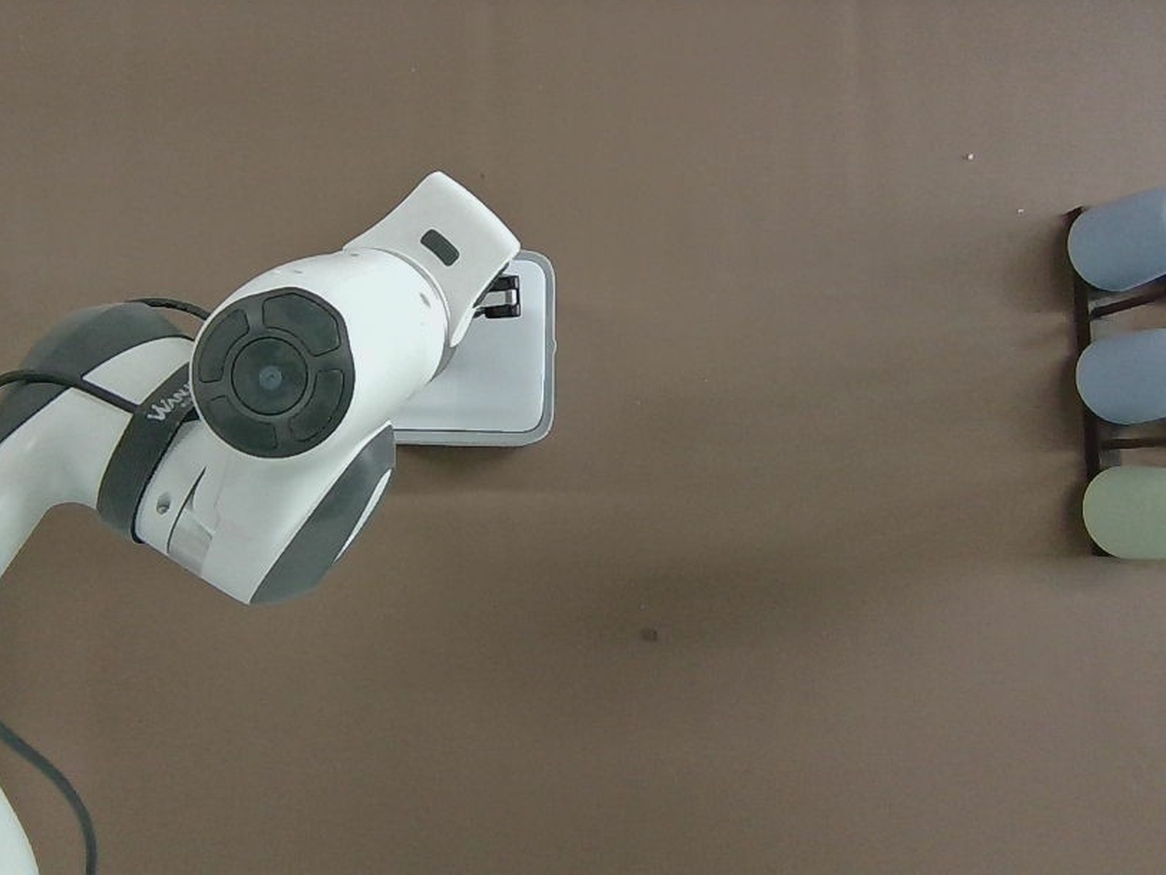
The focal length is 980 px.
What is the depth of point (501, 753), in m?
0.835
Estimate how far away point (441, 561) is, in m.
0.856
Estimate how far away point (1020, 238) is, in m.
0.896
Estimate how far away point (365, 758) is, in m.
0.830
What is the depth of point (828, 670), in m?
0.848
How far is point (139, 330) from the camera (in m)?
0.489
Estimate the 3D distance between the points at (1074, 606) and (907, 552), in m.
0.151
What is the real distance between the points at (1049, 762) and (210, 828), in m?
0.714
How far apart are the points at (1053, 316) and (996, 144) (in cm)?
16.6
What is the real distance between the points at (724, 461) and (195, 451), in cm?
53.8
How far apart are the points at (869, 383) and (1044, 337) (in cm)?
16.5
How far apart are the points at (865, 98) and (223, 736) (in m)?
0.812
